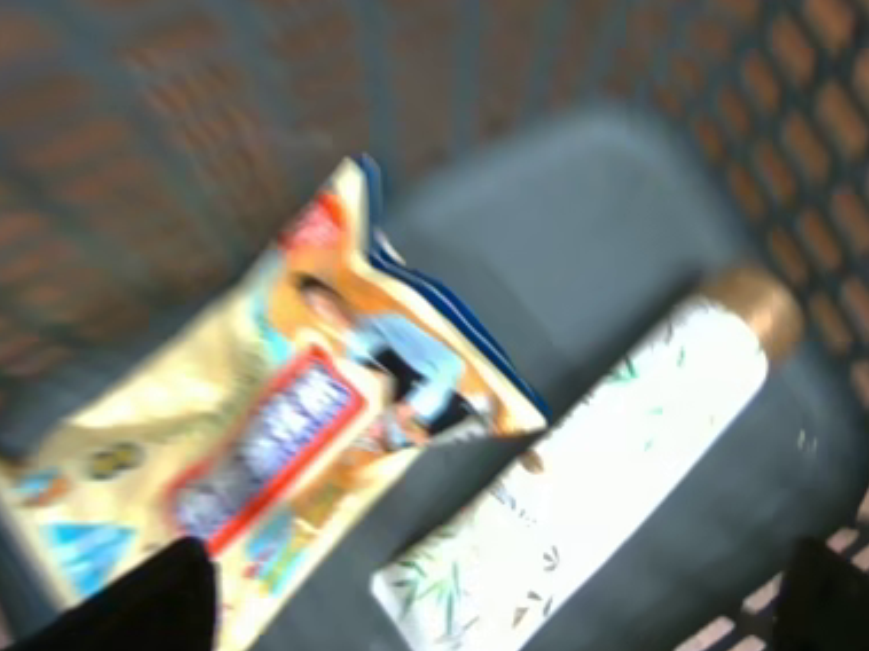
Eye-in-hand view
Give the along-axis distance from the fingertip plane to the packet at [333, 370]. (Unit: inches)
6.8 inches
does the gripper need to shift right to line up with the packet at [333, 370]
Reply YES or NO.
NO
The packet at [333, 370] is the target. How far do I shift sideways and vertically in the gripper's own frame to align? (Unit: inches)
left: 2.2 inches and down: 2.8 inches
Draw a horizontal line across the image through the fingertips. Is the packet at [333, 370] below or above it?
above
